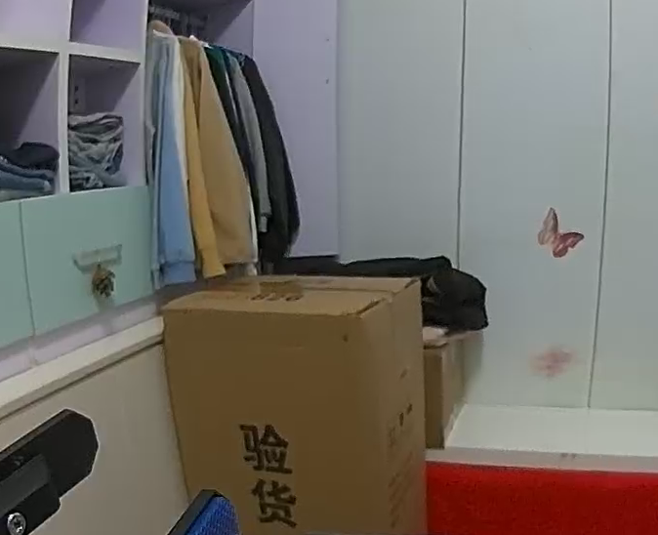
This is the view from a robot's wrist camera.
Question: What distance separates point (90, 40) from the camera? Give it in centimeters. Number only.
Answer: 131.9

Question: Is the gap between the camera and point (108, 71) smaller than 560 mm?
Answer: no

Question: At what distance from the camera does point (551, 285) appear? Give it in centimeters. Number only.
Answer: 159.2

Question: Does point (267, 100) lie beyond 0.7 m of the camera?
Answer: yes

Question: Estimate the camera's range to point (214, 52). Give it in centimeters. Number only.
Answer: 148.3

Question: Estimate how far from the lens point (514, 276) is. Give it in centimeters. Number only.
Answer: 162.8

